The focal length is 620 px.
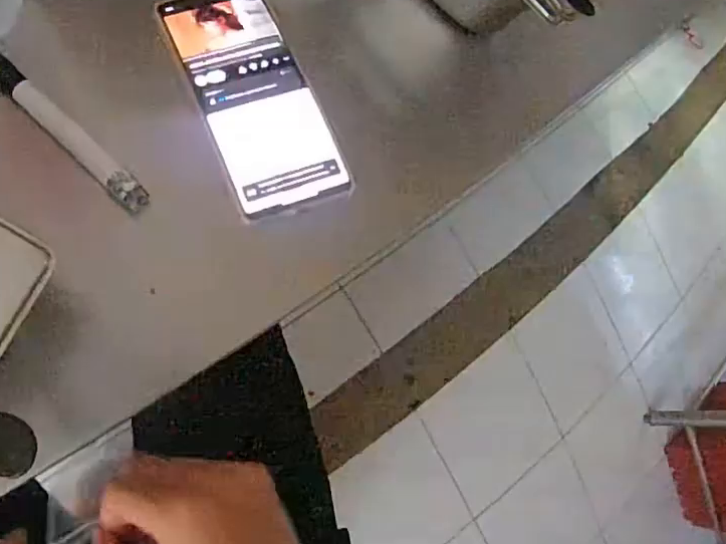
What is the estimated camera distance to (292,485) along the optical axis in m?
0.537

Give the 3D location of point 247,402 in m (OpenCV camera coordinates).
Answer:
(-0.100, 0.116, 0.536)

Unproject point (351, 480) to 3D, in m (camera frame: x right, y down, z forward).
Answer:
(-0.006, 0.408, 1.195)

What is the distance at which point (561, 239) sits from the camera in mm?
1584

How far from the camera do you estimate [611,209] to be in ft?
5.620

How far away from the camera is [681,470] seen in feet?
5.442

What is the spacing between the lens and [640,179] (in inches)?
71.01

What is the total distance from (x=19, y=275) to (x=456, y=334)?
4.007 feet

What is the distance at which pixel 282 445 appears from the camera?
549 mm

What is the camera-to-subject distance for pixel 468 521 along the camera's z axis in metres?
1.328

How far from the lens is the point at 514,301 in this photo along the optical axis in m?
1.476

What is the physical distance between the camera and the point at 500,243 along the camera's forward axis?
1.460 metres

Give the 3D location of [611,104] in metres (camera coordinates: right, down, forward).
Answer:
(0.814, -0.503, 1.786)
